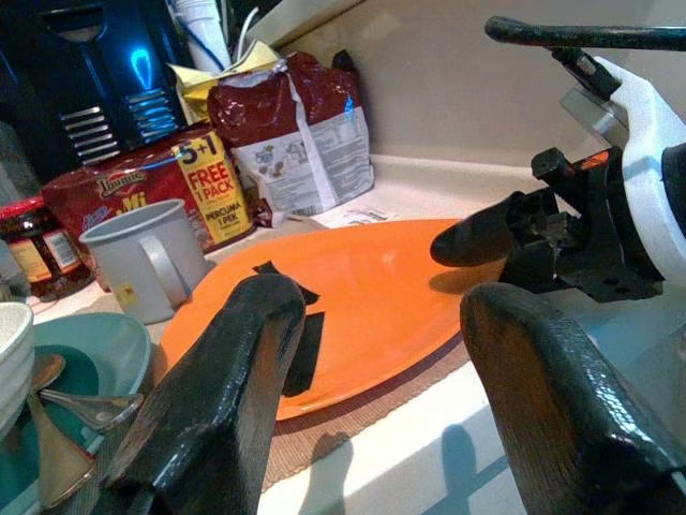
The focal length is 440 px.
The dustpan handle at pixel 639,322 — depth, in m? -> Not in this picture.
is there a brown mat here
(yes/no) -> Yes.
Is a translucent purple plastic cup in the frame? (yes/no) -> No.
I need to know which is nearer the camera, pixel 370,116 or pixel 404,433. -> Pixel 404,433.
